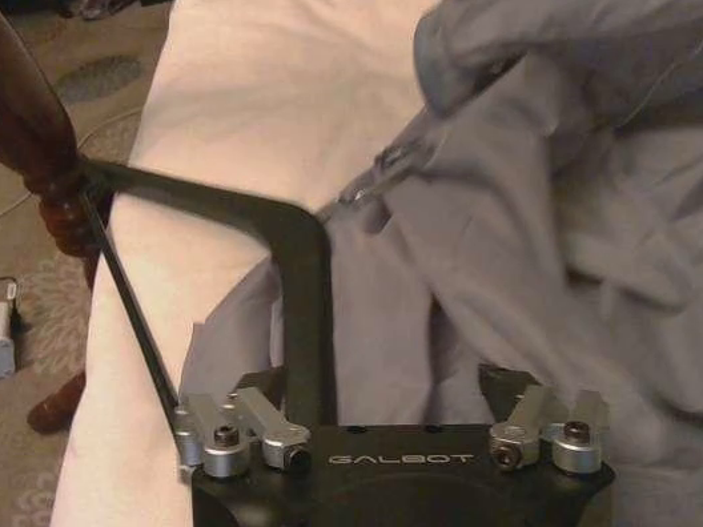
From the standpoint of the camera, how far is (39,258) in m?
1.37

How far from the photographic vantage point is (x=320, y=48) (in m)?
0.56

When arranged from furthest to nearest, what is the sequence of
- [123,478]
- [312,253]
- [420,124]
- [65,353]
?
[65,353] > [420,124] > [312,253] > [123,478]

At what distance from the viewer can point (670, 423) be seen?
24.2cm

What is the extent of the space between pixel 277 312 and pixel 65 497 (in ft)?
0.46

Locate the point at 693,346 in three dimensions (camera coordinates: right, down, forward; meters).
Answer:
(0.166, 0.040, 0.252)

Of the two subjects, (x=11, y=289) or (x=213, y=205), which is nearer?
(x=213, y=205)

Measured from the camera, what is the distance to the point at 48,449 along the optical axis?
3.258 ft

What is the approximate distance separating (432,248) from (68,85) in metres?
2.23

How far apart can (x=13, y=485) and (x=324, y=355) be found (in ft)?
3.19

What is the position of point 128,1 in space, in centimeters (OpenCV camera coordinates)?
(-110.9, -130.3, 259.6)

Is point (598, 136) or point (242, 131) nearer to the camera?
point (598, 136)

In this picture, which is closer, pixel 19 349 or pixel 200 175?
pixel 200 175

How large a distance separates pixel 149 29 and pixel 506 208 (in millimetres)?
2479

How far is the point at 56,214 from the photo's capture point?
0.65m

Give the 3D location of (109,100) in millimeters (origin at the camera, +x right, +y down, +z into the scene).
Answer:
(-892, -603, 1934)

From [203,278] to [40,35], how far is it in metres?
2.76

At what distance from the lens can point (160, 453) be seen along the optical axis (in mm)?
265

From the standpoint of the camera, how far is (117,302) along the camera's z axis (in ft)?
1.14

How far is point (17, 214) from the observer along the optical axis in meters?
1.52

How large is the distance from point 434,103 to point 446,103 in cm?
1.0

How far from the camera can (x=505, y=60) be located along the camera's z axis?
34.5cm

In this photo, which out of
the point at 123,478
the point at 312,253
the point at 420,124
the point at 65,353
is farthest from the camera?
the point at 65,353
